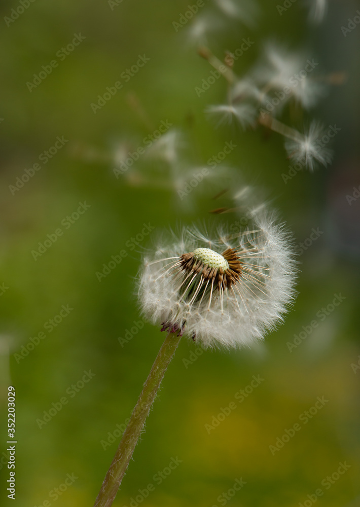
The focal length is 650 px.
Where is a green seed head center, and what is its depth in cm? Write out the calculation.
Position in the image: (211, 258)
Edges: (193, 251), (228, 266)
Size in pixels = sqrt((228 - 193)^2 + (266 - 251)^2) = 38 px
Actual size ≈ 1.0 cm
Distance = focal length * actual size / size in pixels = 650 * 1.0 / 38 = 17.1 cm
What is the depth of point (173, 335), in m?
0.171
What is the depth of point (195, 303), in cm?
17.8
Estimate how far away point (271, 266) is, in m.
0.194
